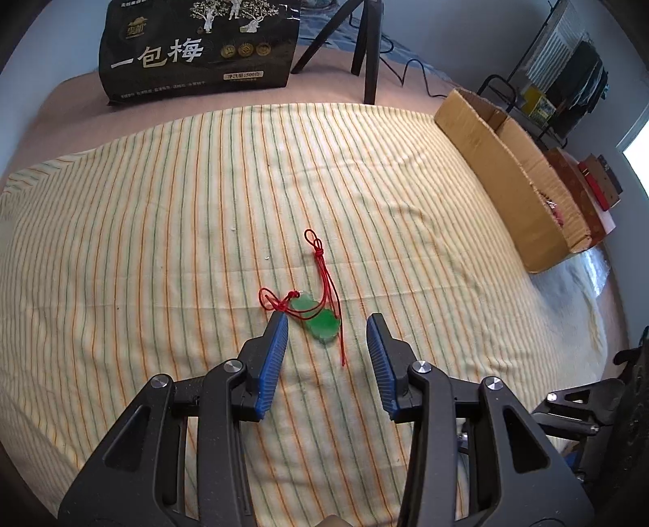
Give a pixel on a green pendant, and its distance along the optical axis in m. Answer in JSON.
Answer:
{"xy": [319, 322], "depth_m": 0.136}

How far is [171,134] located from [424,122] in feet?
1.016

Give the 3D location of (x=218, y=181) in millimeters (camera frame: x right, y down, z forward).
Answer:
(-78, -54, 164)

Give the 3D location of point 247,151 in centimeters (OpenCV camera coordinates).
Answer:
(-6.3, -8.4, 18.4)

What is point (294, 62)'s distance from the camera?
0.308 metres

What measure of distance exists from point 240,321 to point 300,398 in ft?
0.172

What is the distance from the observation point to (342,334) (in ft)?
0.449

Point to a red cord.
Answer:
[323,271]

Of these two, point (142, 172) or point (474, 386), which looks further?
point (142, 172)

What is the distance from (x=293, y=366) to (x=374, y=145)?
0.682 feet

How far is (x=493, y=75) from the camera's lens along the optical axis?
1189 mm

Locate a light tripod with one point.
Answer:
(365, 44)

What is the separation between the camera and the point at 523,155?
0.981ft

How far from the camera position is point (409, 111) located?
11.30 inches

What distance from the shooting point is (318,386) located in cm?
12.1

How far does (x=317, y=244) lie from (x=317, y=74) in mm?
300

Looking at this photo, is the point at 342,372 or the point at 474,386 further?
the point at 342,372

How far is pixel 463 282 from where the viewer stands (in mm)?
177

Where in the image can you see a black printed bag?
(198, 49)

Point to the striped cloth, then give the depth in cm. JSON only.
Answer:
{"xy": [162, 243], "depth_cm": 13.3}

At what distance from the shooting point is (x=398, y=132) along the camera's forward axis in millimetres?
254

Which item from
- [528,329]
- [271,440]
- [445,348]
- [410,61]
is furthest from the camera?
[410,61]

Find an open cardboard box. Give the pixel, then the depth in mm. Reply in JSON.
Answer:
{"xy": [511, 174], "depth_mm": 203}
